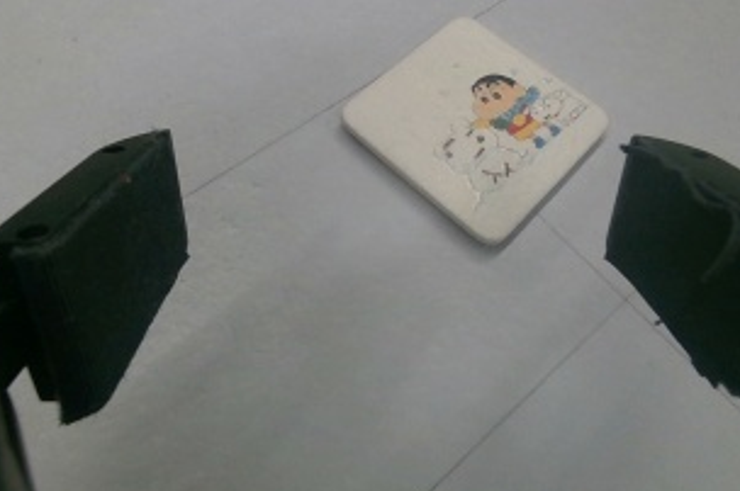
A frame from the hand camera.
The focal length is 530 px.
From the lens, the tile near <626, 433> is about 4.7 inches away.
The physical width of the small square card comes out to 2.2 inches.
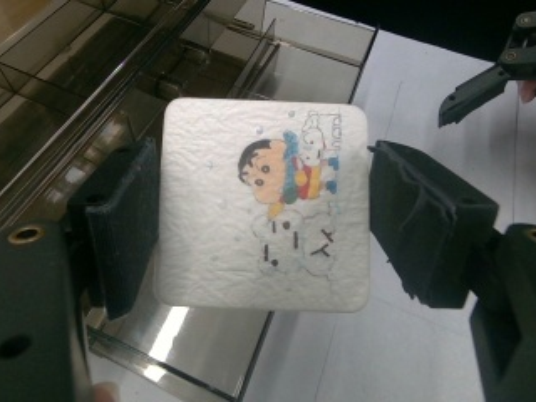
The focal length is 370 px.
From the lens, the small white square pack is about 3.6 inches away.
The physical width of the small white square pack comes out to 2.1 inches.
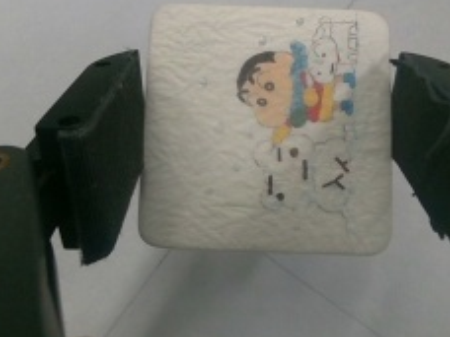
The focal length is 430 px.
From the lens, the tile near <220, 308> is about 5.4 inches away.
